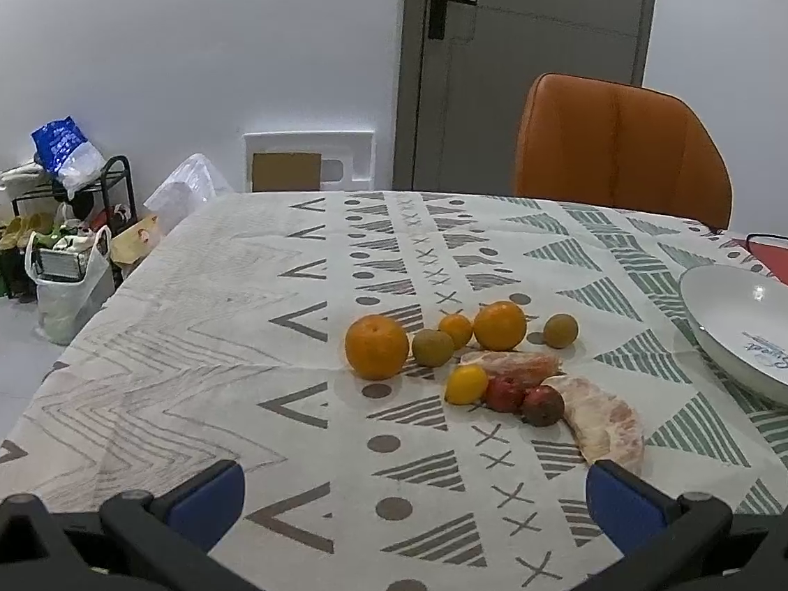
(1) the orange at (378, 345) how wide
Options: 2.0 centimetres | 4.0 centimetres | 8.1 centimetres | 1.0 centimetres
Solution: 4.0 centimetres
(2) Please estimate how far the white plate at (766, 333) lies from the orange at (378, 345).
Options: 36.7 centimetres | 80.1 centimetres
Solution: 36.7 centimetres
